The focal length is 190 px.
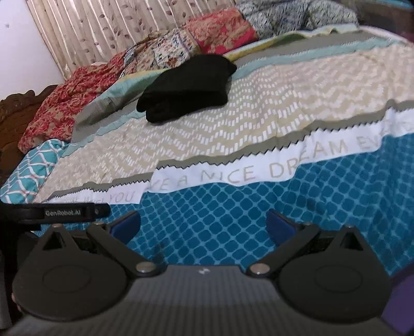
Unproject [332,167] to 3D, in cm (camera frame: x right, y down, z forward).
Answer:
(11.4, 0.2, 14.2)

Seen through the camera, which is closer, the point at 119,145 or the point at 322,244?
the point at 322,244

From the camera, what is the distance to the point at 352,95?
0.641 ft

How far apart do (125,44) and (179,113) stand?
114.7 centimetres

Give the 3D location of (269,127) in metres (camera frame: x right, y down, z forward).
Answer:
(0.081, -0.046, 0.223)

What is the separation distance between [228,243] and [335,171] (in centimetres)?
11.0

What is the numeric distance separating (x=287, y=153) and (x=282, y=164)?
15 millimetres

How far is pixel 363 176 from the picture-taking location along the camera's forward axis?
122 mm

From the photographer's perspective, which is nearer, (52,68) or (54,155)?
(54,155)

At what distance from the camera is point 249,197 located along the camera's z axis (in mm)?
167

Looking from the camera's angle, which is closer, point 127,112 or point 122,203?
point 122,203

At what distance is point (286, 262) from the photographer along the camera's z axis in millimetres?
59

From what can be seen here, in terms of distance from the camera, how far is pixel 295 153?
183mm

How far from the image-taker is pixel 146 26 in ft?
3.36

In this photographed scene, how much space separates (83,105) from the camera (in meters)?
0.84

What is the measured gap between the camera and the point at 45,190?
50.4cm
